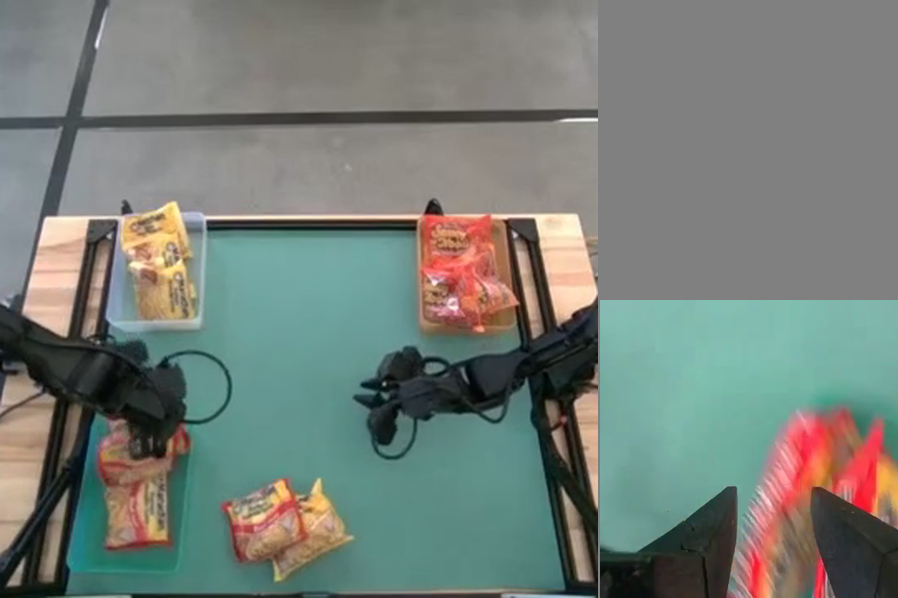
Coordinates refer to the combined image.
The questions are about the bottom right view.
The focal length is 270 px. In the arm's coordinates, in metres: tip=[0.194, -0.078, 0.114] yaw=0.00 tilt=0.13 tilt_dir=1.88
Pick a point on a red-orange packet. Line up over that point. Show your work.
Red-orange packet: at (814, 466)
Going straight down, the gripper lands at: (769, 444)
Gap right in the image ≈ 0.034 m
Gap up in the image ≈ -0.013 m
Image right, in the arm's axes = (cos(yaw), sin(yaw)) = (cos(0.00), sin(0.00)) = (1.000, 0.000)
Image up, in the arm's axes = (-sin(yaw), cos(yaw)) = (0.000, 1.000)
Move = gap right × image right + gap up × image up = 0.034 × (1.000, 0.000) + (-0.013) × (0.000, 1.000) = (0.034, -0.013) m
Goal = tip + move = (0.194, -0.078) + (0.034, -0.013) = (0.228, -0.091) m
Distance to move = √(0.034² + (-0.013)²) = 0.036 m
Already lined up (within 0.02 m)? 0.036 ≥ 0.02, so no
